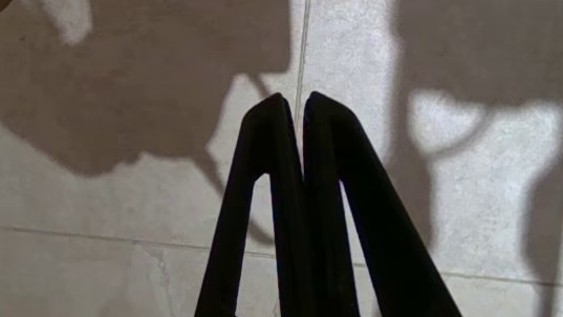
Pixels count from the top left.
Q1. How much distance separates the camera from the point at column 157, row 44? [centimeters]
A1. approx. 45.0 cm

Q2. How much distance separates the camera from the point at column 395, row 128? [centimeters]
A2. approx. 46.3 cm

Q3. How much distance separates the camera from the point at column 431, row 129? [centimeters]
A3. approx. 46.2 cm

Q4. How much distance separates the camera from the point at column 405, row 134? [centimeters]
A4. approx. 46.4 cm

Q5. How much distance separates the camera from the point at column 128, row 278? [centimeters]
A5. approx. 50.2 cm

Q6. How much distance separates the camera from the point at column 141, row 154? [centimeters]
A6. approx. 47.3 cm

